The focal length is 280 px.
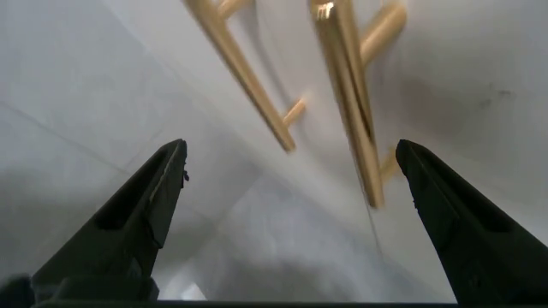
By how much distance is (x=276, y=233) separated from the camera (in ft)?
2.560

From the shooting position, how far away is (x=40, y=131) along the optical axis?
447 millimetres

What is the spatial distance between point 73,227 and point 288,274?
1.627 feet

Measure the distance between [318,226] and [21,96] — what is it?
65.3 centimetres

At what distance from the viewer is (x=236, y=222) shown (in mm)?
844

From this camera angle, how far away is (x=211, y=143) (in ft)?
2.144

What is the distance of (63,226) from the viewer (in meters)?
0.543

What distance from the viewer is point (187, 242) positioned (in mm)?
779

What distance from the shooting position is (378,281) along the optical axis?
623 millimetres

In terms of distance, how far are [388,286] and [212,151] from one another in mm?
497

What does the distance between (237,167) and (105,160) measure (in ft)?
1.054

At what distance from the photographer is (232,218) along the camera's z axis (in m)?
0.849

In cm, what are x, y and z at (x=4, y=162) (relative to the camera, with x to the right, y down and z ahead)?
(-42.5, 1.4, 43.7)

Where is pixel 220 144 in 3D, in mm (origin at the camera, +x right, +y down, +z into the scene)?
(-128, -22, 670)

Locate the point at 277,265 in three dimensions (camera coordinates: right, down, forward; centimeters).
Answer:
(1.0, 29.7, 73.7)

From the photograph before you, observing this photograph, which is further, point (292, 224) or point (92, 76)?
point (292, 224)

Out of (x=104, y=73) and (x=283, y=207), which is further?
(x=283, y=207)

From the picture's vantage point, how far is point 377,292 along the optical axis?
0.616 metres

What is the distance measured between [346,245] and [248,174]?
32.1cm

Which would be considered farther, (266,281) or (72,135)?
(266,281)

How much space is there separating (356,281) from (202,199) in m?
0.428
